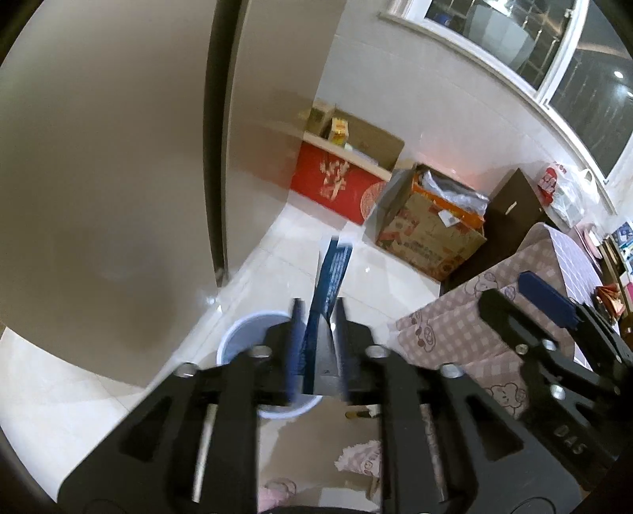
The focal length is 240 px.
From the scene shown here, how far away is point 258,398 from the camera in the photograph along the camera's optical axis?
6.2cm

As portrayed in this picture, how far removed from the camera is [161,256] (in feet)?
1.208

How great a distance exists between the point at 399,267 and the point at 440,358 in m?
0.745

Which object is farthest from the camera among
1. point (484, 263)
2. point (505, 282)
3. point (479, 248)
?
point (479, 248)

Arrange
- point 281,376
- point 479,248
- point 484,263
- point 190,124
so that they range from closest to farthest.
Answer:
point 281,376, point 190,124, point 484,263, point 479,248

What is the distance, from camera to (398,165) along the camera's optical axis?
1.021 metres

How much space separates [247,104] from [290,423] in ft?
2.670

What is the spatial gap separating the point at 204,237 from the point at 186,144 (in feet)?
0.800

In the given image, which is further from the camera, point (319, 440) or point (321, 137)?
point (321, 137)

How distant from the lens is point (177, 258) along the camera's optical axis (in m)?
0.424

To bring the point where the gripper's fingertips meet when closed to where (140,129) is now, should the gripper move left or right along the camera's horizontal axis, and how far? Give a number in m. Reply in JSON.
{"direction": "left", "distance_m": 0.203}

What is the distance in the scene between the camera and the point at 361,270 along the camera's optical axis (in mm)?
1007

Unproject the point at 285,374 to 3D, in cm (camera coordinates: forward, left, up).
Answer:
(7.1, 1.1, -4.2)

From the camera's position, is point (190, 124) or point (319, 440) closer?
point (190, 124)

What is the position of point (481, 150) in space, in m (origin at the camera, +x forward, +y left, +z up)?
(0.852, -0.725, 0.418)

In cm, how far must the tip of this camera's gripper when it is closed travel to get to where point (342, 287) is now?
82.1

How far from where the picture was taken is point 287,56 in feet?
1.259

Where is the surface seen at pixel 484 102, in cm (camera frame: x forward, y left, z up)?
(71.0, -68.6, 58.8)

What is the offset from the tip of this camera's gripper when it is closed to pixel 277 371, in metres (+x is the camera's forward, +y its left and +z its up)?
(-0.058, 0.014, -0.007)

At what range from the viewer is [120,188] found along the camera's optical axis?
215mm

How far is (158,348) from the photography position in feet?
1.574

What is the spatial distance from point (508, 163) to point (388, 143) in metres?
0.589

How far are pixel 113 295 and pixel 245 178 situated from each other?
1.279ft

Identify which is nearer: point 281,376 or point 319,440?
point 281,376

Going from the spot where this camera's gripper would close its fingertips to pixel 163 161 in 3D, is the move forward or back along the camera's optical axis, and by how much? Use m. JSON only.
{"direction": "forward", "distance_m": 0.137}

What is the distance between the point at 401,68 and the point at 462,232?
730 mm

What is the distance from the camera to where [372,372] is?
7.2 centimetres
